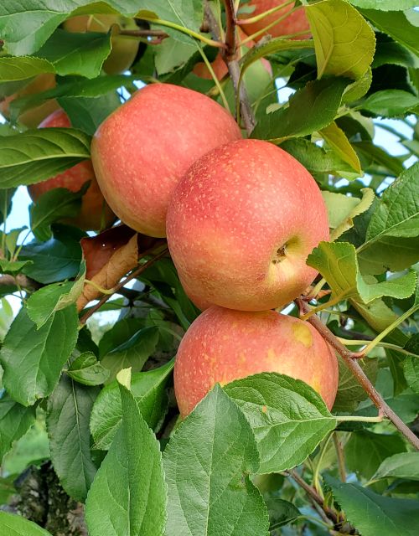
(1) What would the cluster of apples at (219, 234) measure tip to tip? Round it.
Solution: About 17 cm.
(2) Planning a pinch grasp on the ripe red apple at (245, 227): how wide is it? Round it.
Solution: About 8 cm.
(3) Say the depth of the green leaf at (72, 435). Round it.
Solution: About 56 cm.
(4) how far is the cluster of apples at (219, 234) from the green leaf at (72, 435) in real life
Round it.
Solution: About 17 cm.
